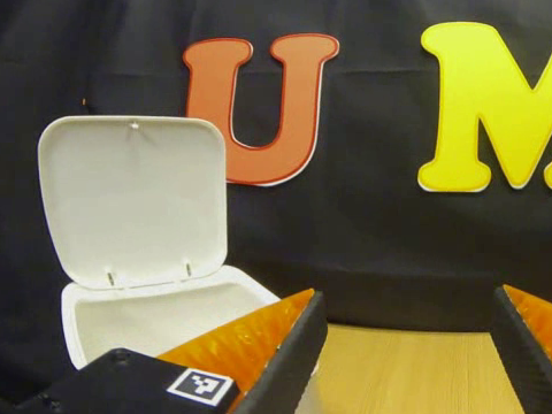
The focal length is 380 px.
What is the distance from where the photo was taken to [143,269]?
1.251 feet

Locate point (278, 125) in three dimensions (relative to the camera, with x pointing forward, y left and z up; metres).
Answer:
(0.621, -0.002, 0.155)

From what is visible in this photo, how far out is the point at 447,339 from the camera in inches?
24.04

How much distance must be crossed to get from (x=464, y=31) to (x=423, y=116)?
0.171m

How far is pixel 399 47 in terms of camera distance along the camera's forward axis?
0.508 metres

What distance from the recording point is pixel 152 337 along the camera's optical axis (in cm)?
39.5

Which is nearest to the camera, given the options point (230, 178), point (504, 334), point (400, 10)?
point (504, 334)

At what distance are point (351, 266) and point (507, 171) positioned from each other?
1.027ft

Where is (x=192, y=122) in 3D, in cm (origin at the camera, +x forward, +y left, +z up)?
(36.2, 8.9, 9.1)

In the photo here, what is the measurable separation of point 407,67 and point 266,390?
55.6 cm

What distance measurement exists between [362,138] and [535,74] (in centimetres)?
30.3

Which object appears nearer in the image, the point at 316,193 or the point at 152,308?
the point at 152,308

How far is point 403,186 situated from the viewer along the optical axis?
547mm

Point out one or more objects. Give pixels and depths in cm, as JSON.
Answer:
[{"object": "bin", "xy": [167, 316], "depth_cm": 39.6}]

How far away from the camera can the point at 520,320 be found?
3.99 inches

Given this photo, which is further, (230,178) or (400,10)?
(230,178)

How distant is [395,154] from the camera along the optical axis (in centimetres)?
54.2

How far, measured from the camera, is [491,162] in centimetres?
47.8
